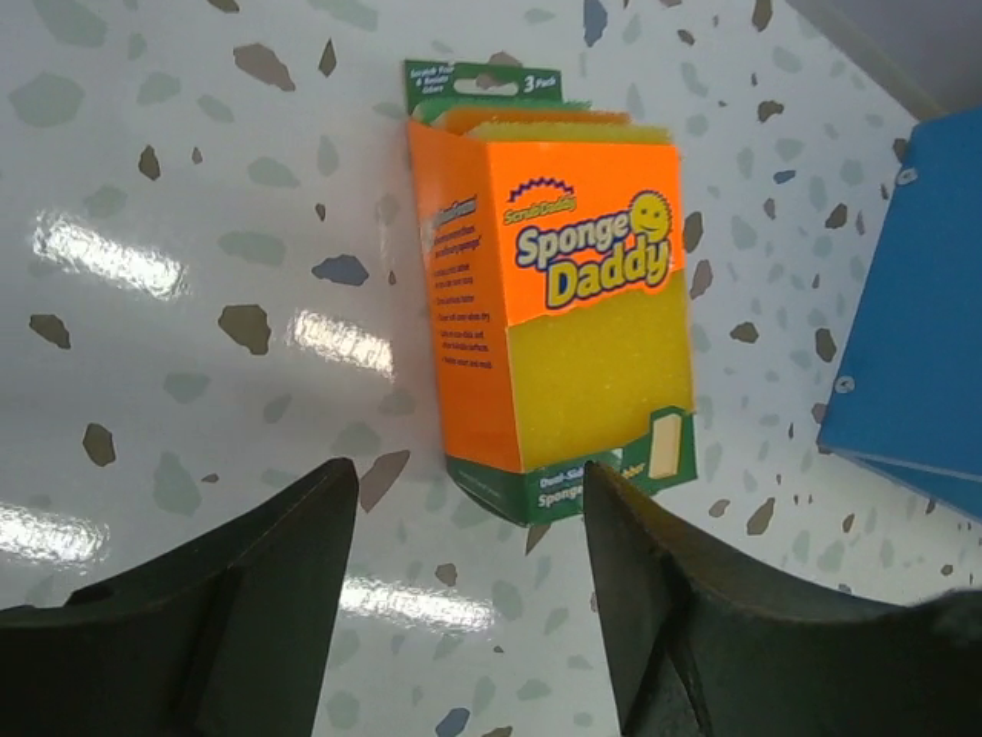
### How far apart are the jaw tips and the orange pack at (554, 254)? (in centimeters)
Roughly 7.1cm

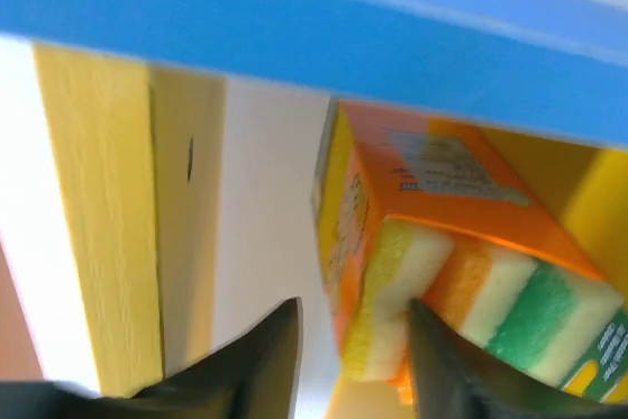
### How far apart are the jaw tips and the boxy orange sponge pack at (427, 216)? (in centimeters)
Roughly 4.2cm

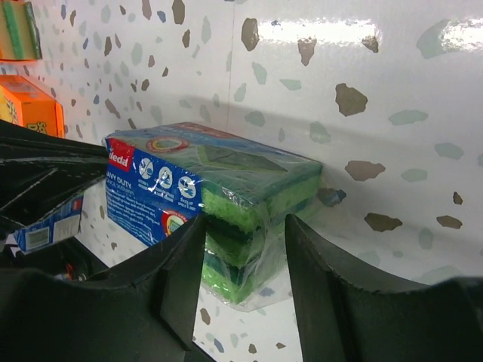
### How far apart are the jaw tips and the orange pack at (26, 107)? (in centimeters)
Roughly 37.5cm

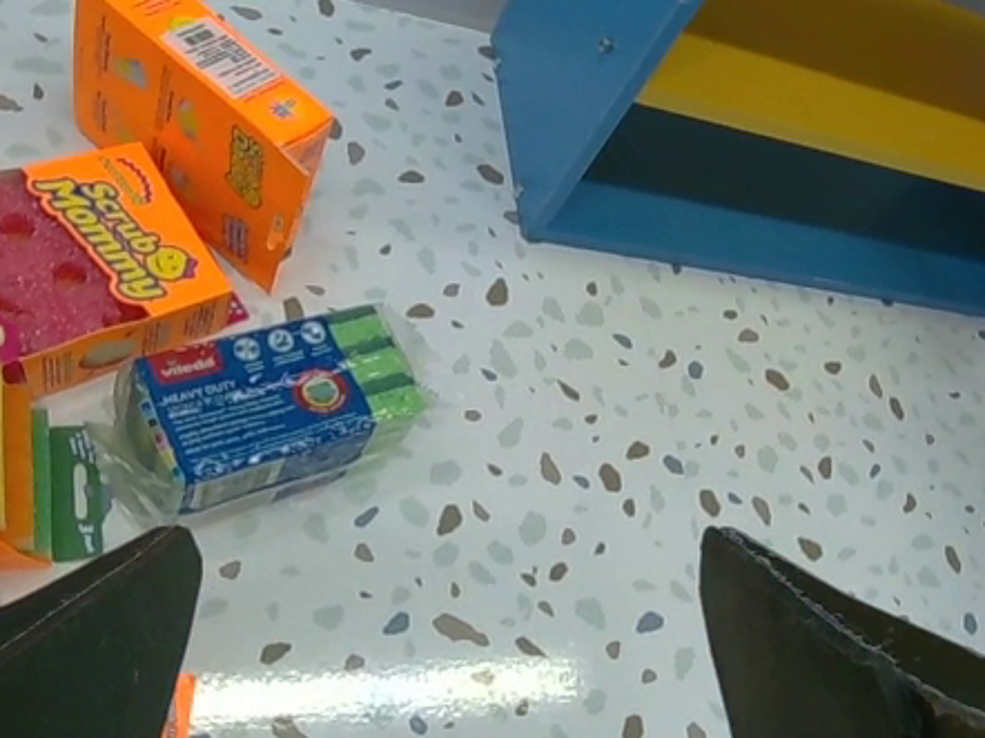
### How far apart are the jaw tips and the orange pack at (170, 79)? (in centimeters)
Roughly 36.2cm

